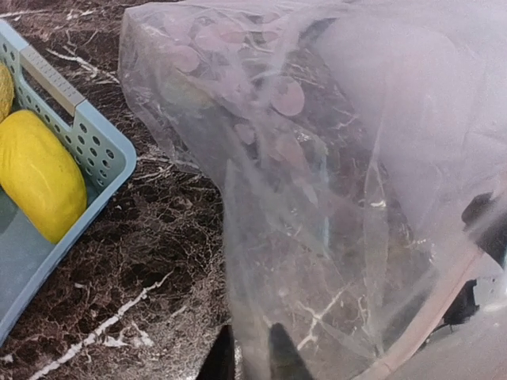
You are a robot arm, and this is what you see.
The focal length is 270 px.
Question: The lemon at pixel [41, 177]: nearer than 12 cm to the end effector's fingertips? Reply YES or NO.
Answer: NO

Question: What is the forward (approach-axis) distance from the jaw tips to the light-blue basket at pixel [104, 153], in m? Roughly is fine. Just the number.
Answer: 0.11

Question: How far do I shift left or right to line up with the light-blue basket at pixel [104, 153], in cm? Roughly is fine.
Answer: 11 to the left

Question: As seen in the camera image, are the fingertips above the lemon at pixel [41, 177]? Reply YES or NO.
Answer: NO

